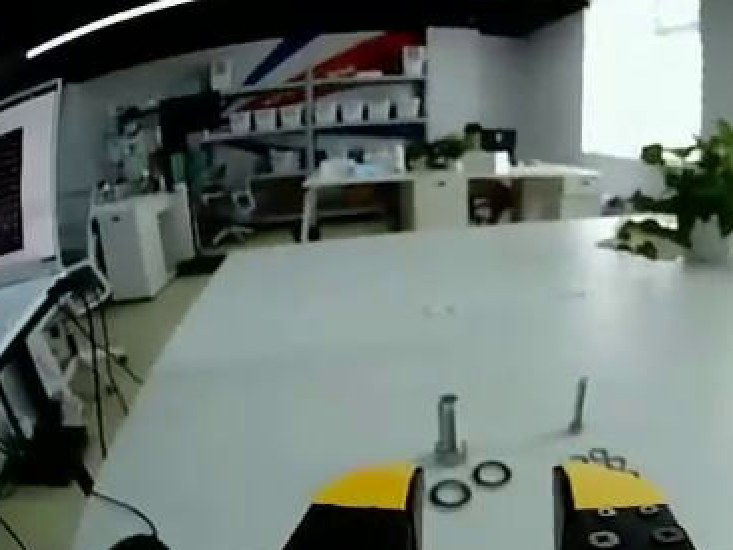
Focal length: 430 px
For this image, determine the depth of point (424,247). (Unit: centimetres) About 106.1 centimetres.
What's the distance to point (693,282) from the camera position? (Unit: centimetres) About 68.5 centimetres.
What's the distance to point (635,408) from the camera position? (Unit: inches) About 14.9 inches.
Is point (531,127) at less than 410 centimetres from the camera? No.
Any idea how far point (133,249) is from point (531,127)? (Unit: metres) About 4.954 metres.
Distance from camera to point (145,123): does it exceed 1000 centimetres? No.
